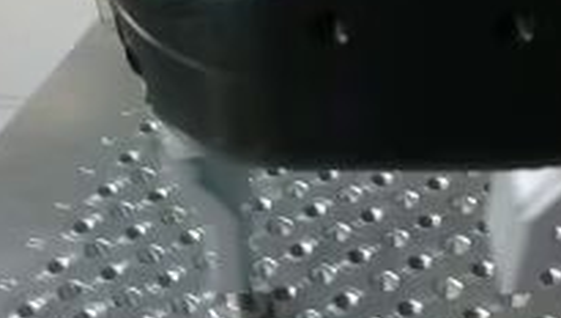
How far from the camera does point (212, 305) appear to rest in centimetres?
26.1

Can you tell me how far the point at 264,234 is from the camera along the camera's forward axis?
28.4 centimetres

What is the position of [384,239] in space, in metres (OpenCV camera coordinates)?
(0.035, 0.027, 0.277)

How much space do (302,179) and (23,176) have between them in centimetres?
11.0

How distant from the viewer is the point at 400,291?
10.09 inches

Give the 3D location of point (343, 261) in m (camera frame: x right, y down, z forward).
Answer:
(0.021, 0.034, 0.270)

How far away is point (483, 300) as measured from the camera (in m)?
0.250

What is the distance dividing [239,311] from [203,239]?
0.137 ft

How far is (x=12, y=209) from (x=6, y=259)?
0.027m

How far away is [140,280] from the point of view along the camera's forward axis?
0.274 meters

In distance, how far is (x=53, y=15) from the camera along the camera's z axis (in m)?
1.493

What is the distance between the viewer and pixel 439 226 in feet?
0.910

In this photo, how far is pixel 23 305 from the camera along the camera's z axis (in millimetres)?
271

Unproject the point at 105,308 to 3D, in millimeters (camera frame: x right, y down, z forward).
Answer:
(-56, 48, 267)

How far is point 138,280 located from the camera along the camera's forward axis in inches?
10.78
